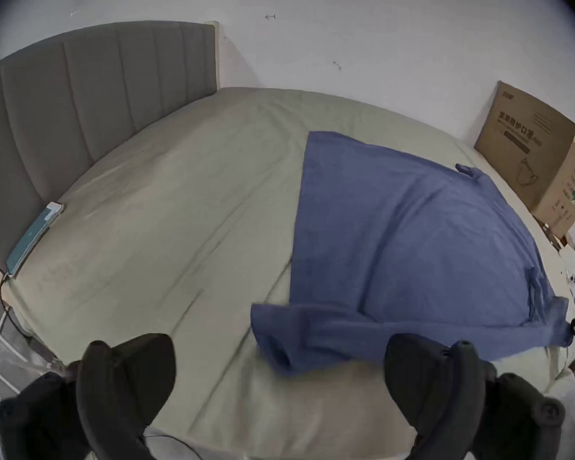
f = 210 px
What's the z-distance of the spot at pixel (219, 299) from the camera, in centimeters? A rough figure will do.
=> 17 cm.
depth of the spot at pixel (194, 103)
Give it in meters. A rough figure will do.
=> 0.65 m.
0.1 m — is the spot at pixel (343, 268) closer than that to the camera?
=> No.
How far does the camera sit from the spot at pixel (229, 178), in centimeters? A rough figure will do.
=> 30 cm.
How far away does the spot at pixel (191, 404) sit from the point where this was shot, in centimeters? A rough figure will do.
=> 11 cm.
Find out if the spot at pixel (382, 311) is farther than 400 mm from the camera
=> No.
